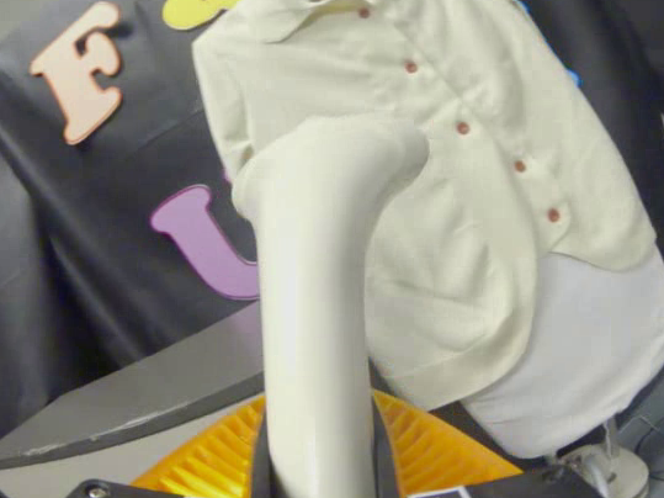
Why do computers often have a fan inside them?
A fan moves air through the computer to keep its parts from overheating.
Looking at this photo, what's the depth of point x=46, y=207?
69.1 cm.
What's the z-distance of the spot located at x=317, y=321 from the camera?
12.4 cm.
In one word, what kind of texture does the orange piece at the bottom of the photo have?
ribbed
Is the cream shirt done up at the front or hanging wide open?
done up
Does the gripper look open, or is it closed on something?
closed on a cream object
